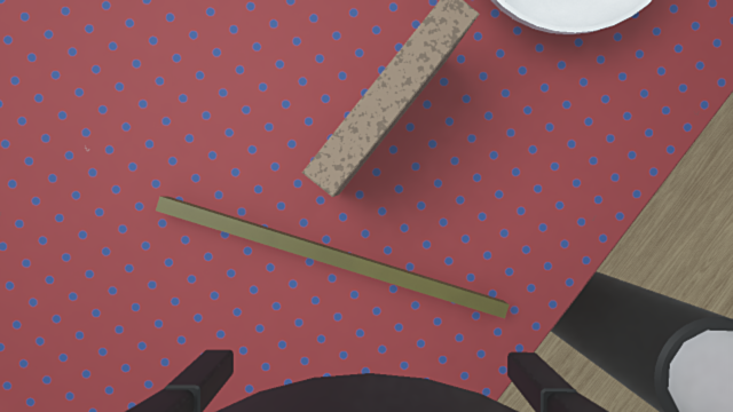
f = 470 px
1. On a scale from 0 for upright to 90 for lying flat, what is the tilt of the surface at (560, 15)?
Around 53°.
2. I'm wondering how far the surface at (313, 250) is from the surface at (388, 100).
Around 13 centimetres.
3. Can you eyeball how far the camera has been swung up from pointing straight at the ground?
Around 2°.
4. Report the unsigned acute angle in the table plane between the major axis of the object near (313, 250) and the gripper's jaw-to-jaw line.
Around 17°.
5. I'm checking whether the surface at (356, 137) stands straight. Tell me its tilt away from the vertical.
Around 90°.
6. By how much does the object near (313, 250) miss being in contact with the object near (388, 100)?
Around 4 centimetres.
